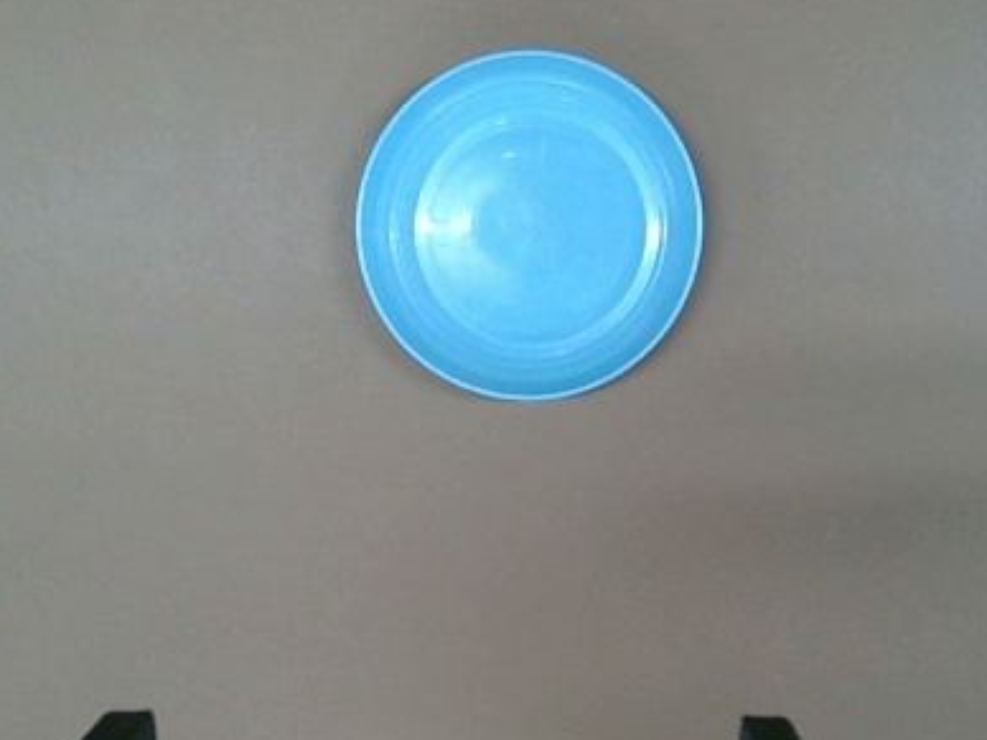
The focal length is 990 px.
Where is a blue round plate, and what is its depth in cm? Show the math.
Pixel: (532, 212)
Opposite edges: (529, 52), (529, 397)
Size in pixels = 397 - 52 = 345 px
Physical size ≈ 19.9 cm
Depth = focal length · physical size / size in pixels = 990 · 19.9 / 345 = 57.1 cm
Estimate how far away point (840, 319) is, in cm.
59.5
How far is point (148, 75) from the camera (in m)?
0.588
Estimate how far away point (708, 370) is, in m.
0.601
